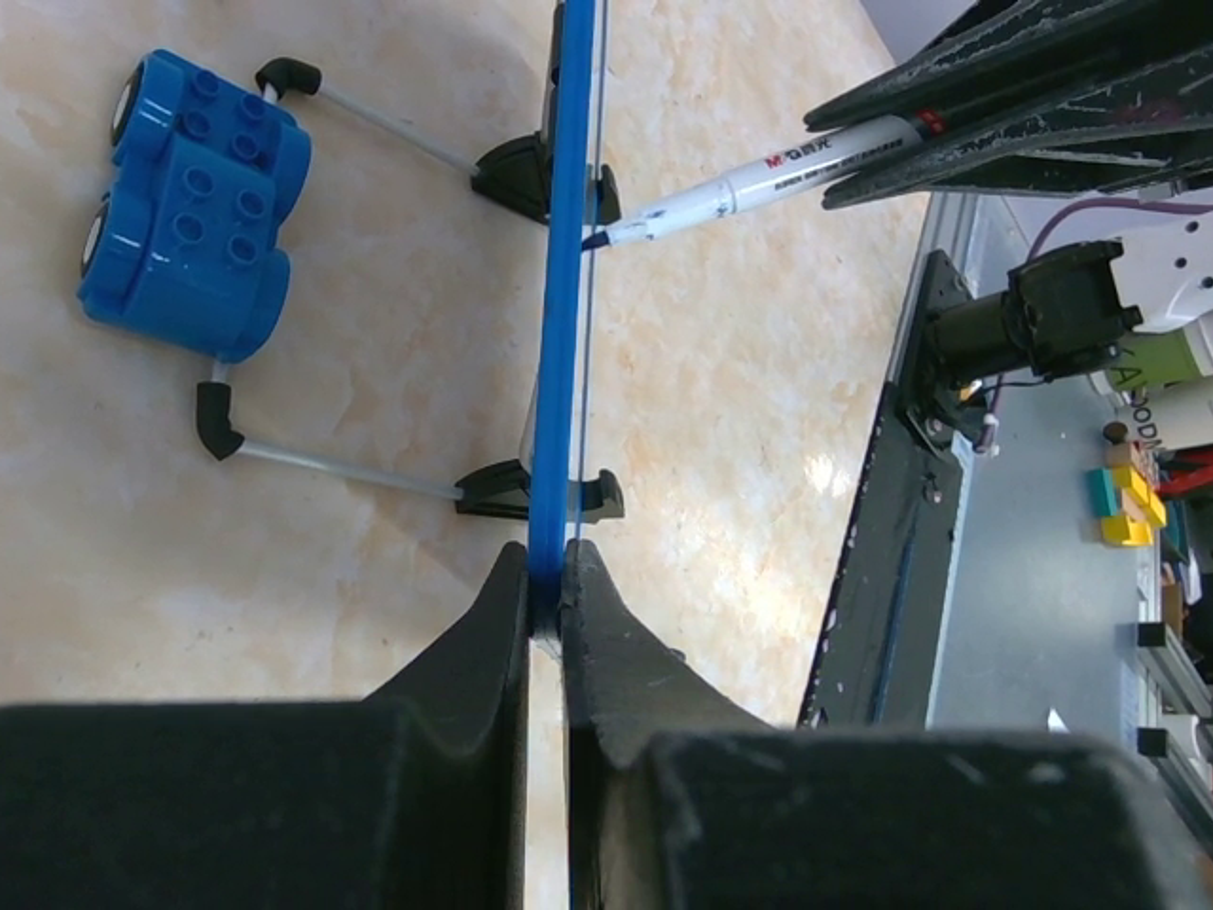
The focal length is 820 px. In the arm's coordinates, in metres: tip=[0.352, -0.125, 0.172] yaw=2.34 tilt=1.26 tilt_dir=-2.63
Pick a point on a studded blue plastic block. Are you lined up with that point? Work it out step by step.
Studded blue plastic block: at (186, 266)
Where the gripper would land if lowered straight down: (254, 625)
Error right in the image ≈ -0.046 m
Error up in the image ≈ 0.095 m
Image right, in the arm's axes = (cos(yaw), sin(yaw)) = (cos(2.34), sin(2.34)) = (-0.696, 0.718)
Image up, in the arm's axes = (-sin(yaw), cos(yaw)) = (-0.718, -0.696)
Move = error right × image right + error up × image up = -0.046 × (-0.696, 0.718) + 0.095 × (-0.718, -0.696) = (-0.036, -0.099) m
Target = tip + move = (0.352, -0.125) + (-0.036, -0.099) = (0.316, -0.224) m
Length of the move = √((-0.036)² + (-0.099)²) = 0.105 m
Lined up (within 0.02 m)? 0.105 ≥ 0.02, so no
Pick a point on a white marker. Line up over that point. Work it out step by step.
White marker: at (806, 165)
Where the gripper would land if lowered straight down: (254, 625)
Error right in the image ≈ 0.047 m
Error up in the image ≈ 0.088 m
Image right, in the arm's axes = (cos(yaw), sin(yaw)) = (cos(2.34), sin(2.34)) = (-0.696, 0.718)
Image up, in the arm's axes = (-sin(yaw), cos(yaw)) = (-0.718, -0.696)
Move = error right × image right + error up × image up = 0.047 × (-0.696, 0.718) + 0.088 × (-0.718, -0.696) = (-0.096, -0.028) m
Target = tip + move = (0.352, -0.125) + (-0.096, -0.028) = (0.256, -0.153) m
Length of the move = √((-0.096)² + (-0.028)²) = 0.100 m
Lined up to begin with (within 0.02 m)? 0.100 ≥ 0.02, so no
